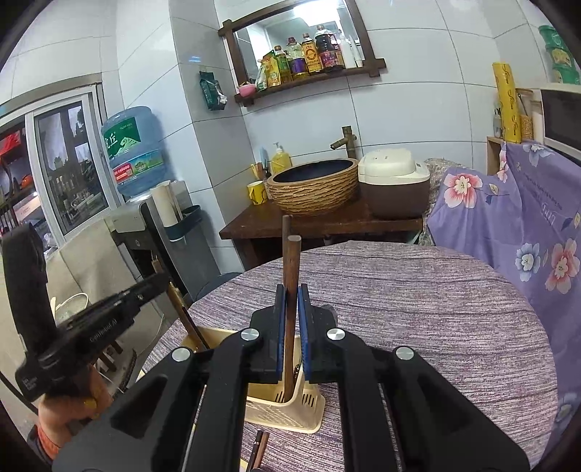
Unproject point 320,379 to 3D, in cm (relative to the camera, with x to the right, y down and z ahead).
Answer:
(1.0, 4.9, 6.4)

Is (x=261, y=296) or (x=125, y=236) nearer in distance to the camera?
(x=261, y=296)

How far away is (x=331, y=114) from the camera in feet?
3.145

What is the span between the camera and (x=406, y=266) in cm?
44.4

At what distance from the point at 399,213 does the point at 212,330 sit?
604 millimetres

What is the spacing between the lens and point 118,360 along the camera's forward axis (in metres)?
0.468

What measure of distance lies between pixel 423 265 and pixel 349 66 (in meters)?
0.858

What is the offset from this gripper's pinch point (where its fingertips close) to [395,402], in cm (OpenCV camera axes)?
(3.1, 1.5, -8.1)

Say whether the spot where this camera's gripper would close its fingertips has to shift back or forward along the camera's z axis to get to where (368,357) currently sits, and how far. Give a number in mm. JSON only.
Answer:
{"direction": "back", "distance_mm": 67}

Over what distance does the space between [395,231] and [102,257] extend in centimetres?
125.3

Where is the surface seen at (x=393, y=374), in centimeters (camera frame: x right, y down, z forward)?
(3.3, 4.5, 5.7)

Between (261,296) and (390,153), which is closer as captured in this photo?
(261,296)

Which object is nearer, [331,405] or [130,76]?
[331,405]

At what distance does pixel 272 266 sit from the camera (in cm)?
58.9

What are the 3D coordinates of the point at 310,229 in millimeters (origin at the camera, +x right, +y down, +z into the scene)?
(64, -16, 759)

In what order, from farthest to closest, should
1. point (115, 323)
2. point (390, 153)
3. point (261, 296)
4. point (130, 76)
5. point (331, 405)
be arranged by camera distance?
point (130, 76) → point (390, 153) → point (261, 296) → point (331, 405) → point (115, 323)

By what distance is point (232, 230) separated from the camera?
90.7 centimetres

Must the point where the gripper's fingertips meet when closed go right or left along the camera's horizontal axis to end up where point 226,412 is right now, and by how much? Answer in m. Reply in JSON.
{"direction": "left", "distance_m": 0.017}

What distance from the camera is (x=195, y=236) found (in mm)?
1002

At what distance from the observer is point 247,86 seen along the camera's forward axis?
91.5 centimetres

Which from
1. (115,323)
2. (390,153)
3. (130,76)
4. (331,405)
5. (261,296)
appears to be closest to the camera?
(115,323)

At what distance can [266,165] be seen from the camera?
1.166 meters

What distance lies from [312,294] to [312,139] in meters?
0.854

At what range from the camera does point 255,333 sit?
7.6 centimetres

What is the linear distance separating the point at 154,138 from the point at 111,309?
3.196ft

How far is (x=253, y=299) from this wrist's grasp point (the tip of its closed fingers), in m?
0.381

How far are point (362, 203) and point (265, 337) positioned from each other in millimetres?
794
